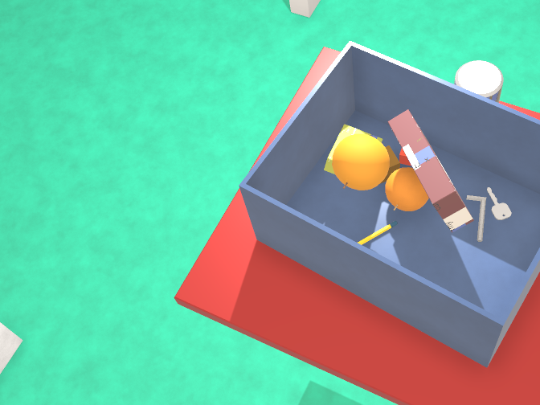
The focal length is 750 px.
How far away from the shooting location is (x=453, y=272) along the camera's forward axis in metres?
1.13

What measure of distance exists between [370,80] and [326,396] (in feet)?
3.20

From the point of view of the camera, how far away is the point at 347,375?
42.46 inches

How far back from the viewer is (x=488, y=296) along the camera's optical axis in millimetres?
1104

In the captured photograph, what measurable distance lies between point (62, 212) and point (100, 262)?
223 mm

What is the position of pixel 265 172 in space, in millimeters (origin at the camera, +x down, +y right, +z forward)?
(-44, -6, 1099)

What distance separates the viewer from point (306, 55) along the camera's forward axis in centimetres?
245.3

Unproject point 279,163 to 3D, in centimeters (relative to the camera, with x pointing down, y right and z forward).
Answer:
(-5.8, 1.4, 112.6)

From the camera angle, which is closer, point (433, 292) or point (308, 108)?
point (433, 292)

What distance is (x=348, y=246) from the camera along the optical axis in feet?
3.28

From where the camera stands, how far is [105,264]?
2.17 metres

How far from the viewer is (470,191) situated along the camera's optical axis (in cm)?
119.3

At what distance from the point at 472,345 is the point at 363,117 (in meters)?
0.45

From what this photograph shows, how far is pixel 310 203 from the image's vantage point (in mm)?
1221

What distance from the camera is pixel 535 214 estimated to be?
1158 mm

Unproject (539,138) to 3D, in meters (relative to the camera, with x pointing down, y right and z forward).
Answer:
(-0.091, 0.385, 1.067)

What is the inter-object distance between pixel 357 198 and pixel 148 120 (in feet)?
4.36

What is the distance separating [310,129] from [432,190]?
0.784 ft

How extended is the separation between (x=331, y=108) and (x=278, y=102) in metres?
1.18
